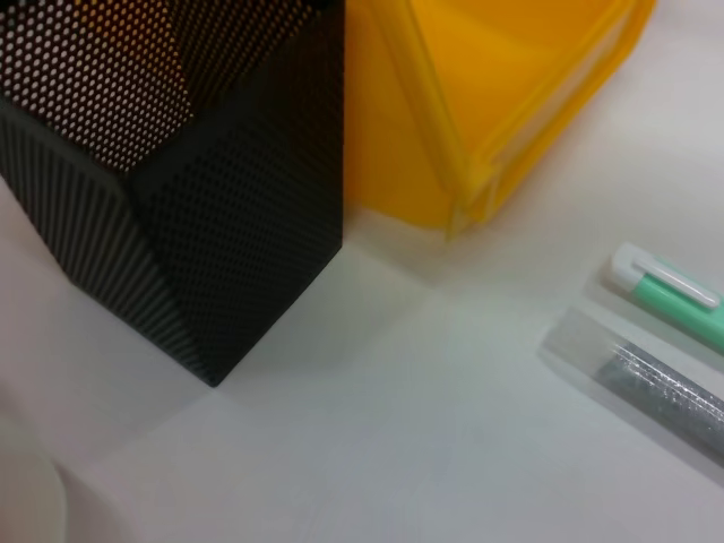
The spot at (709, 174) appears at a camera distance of 28 cm.
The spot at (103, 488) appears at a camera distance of 22 cm.
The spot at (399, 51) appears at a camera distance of 18 cm.
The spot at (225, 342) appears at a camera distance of 22 cm.
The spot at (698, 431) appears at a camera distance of 22 cm.
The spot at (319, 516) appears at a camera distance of 21 cm.
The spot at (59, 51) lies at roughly 20 cm from the camera.
